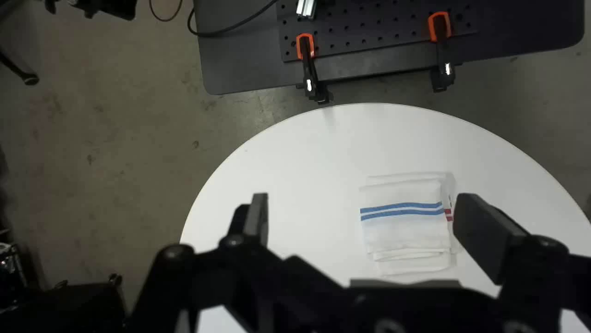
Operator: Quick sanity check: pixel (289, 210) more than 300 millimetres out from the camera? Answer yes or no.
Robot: Yes
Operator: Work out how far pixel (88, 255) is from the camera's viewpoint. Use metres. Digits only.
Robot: 1.955
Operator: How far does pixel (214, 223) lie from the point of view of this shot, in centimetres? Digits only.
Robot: 82.1
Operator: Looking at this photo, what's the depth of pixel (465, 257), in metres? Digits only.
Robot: 0.676
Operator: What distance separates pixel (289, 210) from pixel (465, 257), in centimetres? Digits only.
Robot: 37.3
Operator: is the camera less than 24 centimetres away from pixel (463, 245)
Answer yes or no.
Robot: Yes
